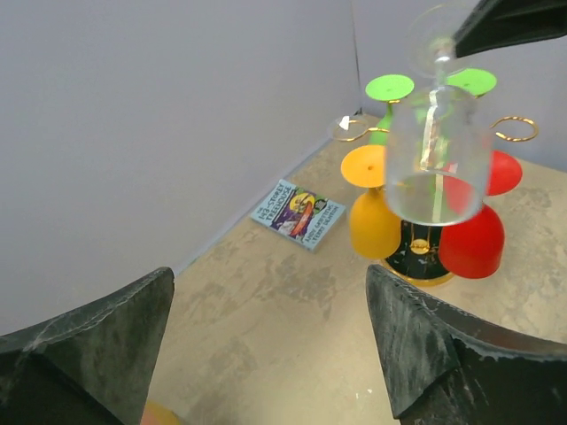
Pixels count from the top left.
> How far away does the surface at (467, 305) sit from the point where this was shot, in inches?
The surface at (467, 305) sits about 23.7in away.
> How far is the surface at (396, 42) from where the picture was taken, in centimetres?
Looks like 85.7cm.
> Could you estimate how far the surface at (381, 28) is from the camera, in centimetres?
86.1cm from the camera.
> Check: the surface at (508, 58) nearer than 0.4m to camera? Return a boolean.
False
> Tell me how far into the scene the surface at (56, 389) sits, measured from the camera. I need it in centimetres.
About 7.1cm.
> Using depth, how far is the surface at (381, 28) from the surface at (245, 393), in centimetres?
That's roughly 87.9cm.
